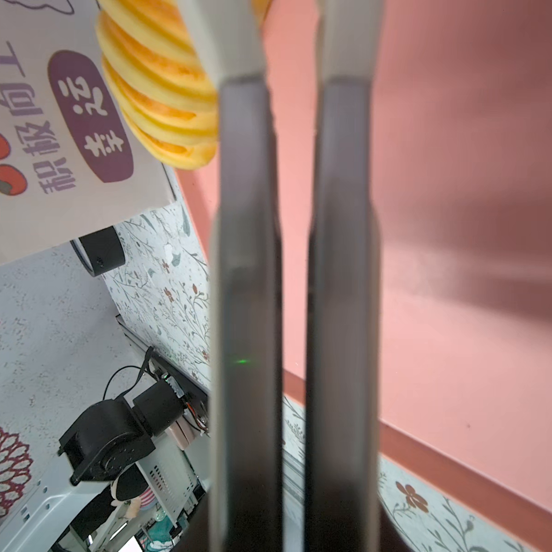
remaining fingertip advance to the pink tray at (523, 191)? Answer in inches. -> Estimated 0.7 in.
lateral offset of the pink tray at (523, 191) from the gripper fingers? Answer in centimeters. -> 6.2 cm to the right, roughly.
